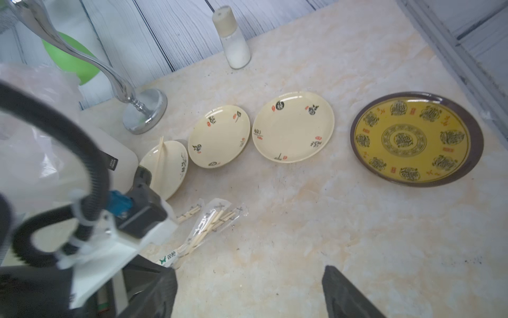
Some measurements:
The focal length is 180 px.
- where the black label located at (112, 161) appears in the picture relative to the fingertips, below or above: Above.
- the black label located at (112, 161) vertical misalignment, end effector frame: Down by 7 centimeters.
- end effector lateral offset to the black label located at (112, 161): Left by 30 centimeters.
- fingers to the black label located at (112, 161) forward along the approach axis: 29 centimeters.
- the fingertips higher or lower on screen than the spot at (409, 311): Higher.
